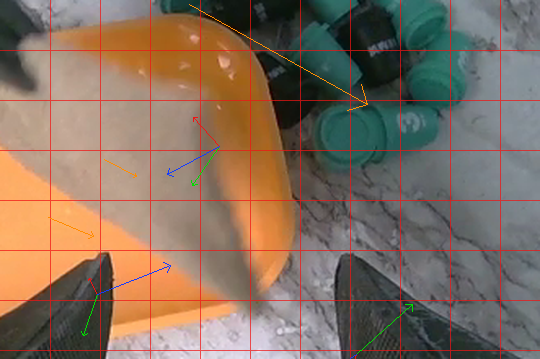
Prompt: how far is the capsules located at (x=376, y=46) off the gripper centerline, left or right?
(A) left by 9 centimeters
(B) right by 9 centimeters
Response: B

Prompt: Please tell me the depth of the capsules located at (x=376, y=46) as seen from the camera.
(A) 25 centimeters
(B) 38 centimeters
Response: B

